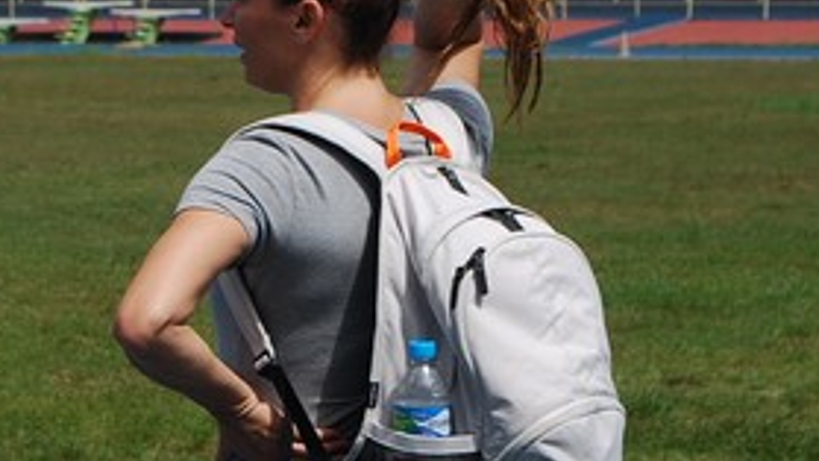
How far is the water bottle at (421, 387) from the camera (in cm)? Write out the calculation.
Edge pixels: (418, 336), (427, 438)
Actual span ≈ 14.6 cm
Span in pixels = √((427 − 418)² + (438 − 336)²) = 102 px
Focal length ≈ 2760 px
Distance = focal length × actual span ÷ span in pixels = 2760 × 14.6 ÷ 102 = 395.1 cm
